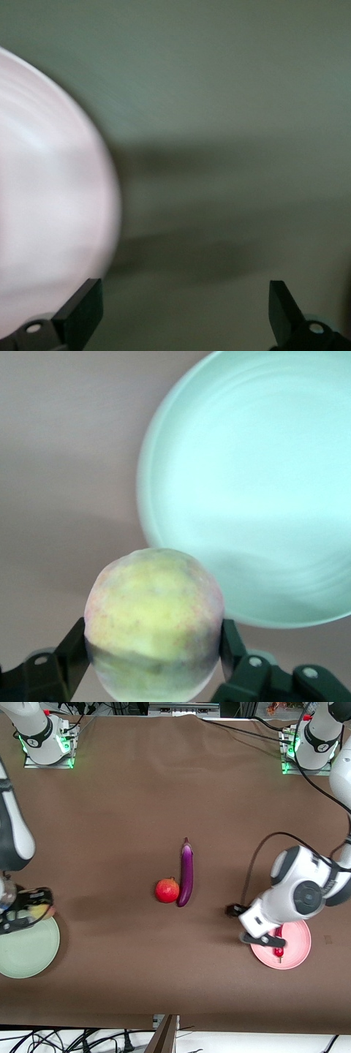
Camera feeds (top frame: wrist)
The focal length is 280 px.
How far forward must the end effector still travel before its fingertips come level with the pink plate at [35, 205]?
Roughly 0.036m.

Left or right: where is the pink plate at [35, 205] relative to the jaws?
I'd say left.

